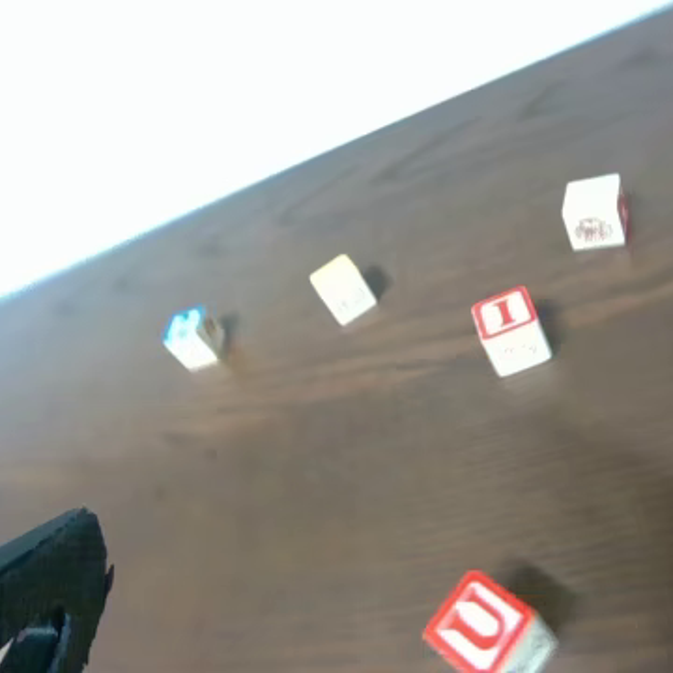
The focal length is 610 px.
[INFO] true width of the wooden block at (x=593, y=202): 0.035 m
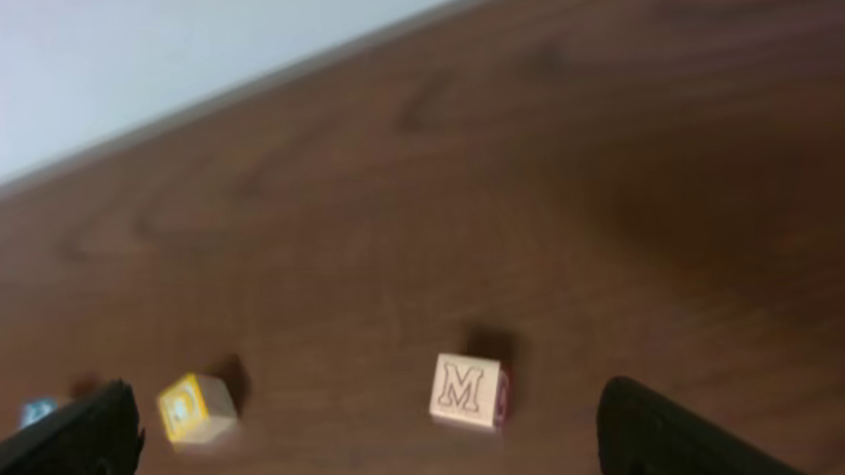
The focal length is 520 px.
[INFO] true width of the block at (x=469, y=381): 0.034 m
